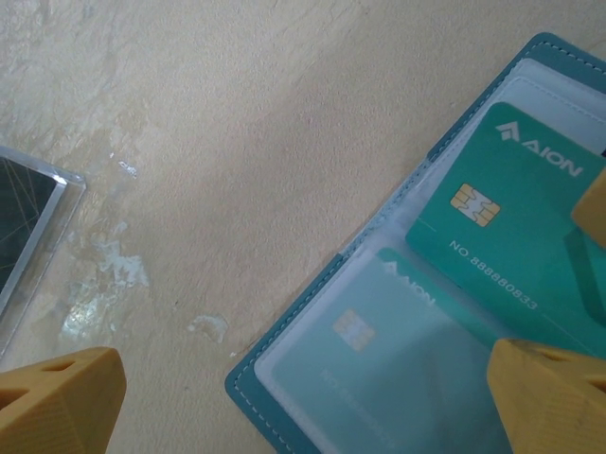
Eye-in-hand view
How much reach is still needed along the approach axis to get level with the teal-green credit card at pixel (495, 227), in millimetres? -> 11 millimetres
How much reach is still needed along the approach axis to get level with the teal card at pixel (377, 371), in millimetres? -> 10 millimetres
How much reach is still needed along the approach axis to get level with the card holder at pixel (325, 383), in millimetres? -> 10 millimetres
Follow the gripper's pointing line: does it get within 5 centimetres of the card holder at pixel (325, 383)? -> yes
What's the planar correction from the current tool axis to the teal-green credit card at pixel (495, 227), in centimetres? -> right 4.7 centimetres / up 3.2 centimetres
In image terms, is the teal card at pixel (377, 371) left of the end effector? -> no
